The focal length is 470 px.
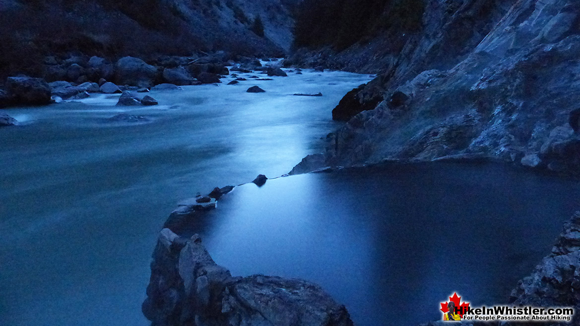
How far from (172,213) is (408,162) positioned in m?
2.28

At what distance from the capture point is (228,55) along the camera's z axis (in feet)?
127

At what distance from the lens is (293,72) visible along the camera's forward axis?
1168 inches

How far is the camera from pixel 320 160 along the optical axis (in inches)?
259

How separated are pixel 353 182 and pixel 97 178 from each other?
17.9ft

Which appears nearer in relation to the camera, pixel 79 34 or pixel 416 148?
pixel 416 148

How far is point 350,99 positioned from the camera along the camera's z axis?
12094 mm

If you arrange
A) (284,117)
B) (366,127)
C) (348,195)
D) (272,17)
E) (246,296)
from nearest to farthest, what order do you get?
(246,296) < (348,195) < (366,127) < (284,117) < (272,17)

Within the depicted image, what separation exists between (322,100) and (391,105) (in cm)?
1026

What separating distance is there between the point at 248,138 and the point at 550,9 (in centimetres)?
745

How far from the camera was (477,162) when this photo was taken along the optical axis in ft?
13.9

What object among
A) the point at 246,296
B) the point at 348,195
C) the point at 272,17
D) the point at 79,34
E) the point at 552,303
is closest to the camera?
the point at 552,303

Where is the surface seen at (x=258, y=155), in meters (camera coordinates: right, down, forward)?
(-0.64, -0.16, 9.61)

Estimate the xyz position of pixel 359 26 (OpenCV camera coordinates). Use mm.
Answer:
(5019, -9876, 34062)

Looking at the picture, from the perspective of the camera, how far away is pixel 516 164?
13.2ft

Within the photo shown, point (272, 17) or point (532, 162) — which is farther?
point (272, 17)

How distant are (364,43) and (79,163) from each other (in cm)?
2491

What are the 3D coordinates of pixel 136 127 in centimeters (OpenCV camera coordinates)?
(-408, -94, 1249)

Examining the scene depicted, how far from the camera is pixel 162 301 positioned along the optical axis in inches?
115

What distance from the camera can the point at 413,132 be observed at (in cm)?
552

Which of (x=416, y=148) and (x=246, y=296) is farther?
(x=416, y=148)

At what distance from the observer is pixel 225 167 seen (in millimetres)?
8719

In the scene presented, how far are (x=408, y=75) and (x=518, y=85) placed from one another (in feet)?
16.6
